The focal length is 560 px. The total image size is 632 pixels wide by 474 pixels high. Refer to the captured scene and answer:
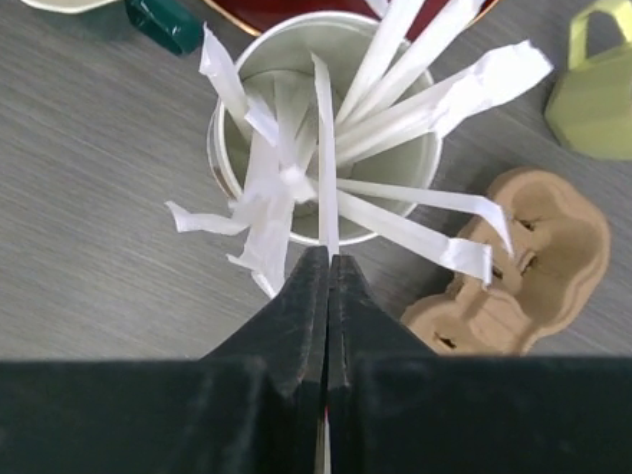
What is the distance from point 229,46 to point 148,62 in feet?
0.179

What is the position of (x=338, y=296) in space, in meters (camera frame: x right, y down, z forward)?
(0.004, 0.011, 0.107)

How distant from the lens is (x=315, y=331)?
9.0cm

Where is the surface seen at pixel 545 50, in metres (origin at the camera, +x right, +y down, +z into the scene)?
(0.182, -0.148, 0.430)

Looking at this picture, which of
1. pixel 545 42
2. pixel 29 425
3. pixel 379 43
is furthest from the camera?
pixel 545 42

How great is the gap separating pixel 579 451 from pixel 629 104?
358mm

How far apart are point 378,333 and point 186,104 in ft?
1.066

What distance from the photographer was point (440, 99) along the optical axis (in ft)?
0.756

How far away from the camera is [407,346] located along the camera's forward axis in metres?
0.084

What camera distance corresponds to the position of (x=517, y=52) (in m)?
0.223

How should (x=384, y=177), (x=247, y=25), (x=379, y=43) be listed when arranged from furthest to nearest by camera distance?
(x=247, y=25)
(x=384, y=177)
(x=379, y=43)

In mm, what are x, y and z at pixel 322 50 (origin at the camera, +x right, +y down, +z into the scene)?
(3, -94, 279)

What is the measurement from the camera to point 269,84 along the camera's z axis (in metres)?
0.289

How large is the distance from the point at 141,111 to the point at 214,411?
37.2 cm

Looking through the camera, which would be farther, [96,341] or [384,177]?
[96,341]

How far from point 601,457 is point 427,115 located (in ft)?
0.731

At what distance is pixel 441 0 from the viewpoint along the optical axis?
40.4 cm

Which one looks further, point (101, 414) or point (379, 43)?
point (379, 43)

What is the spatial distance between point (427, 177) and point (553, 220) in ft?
0.626

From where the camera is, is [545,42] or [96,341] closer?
[96,341]

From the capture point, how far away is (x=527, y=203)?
40.3cm

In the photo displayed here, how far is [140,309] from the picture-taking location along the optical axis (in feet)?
1.281

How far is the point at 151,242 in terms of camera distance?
387 millimetres
